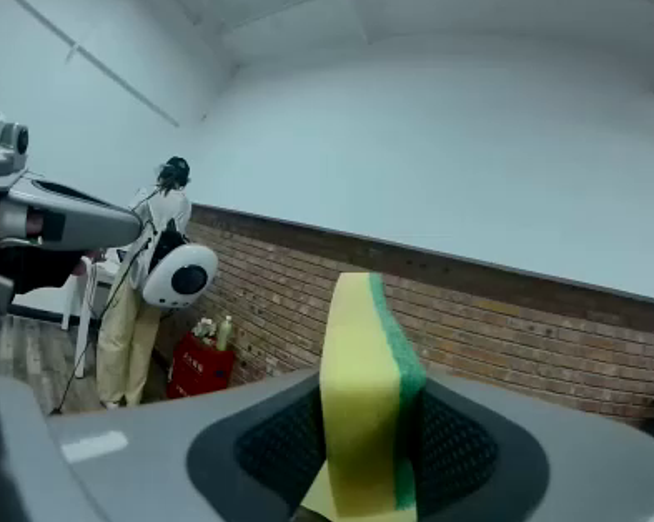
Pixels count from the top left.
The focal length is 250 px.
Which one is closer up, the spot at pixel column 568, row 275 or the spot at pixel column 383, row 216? the spot at pixel column 568, row 275
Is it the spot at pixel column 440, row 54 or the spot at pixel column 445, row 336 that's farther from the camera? the spot at pixel column 440, row 54
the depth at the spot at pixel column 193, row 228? ~2.16 metres
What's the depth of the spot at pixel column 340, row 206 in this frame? ~1.32 metres
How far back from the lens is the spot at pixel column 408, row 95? ~1.29 metres
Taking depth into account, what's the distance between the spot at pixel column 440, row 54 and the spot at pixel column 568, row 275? ~1.58 metres
